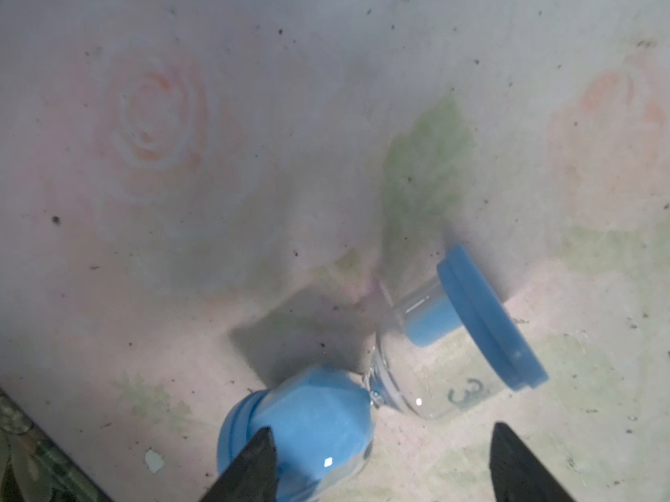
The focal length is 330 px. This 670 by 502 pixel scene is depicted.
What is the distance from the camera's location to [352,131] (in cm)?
11.1

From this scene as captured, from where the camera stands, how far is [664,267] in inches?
4.15

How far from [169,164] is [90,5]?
50 mm

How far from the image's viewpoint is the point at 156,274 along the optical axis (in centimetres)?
13.9

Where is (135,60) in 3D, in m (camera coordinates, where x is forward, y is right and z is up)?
(0.118, -0.065, 0.059)

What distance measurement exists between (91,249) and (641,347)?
213 mm

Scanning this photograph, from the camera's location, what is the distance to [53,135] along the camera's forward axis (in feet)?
0.426

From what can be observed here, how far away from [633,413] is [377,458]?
106 mm

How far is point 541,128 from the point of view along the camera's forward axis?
10.1 cm

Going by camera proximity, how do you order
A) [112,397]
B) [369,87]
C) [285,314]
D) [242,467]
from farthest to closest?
[112,397] → [285,314] → [369,87] → [242,467]

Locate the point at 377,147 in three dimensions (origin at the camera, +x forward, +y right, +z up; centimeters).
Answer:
(11.1, 1.5, 3.3)

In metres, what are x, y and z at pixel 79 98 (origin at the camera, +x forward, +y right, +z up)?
(0.124, -0.086, 0.049)

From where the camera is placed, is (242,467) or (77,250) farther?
(77,250)

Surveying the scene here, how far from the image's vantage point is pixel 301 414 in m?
0.114

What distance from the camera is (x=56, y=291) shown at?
149 millimetres

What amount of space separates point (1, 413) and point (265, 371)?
0.398 feet

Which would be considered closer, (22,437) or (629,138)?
(629,138)

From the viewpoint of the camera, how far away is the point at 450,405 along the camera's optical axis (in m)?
0.134

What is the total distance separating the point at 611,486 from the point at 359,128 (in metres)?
0.174

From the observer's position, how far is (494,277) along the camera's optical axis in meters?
0.117

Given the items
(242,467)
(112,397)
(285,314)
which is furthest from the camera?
(112,397)

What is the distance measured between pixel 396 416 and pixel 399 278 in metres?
0.058

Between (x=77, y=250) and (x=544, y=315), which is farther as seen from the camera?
(x=77, y=250)
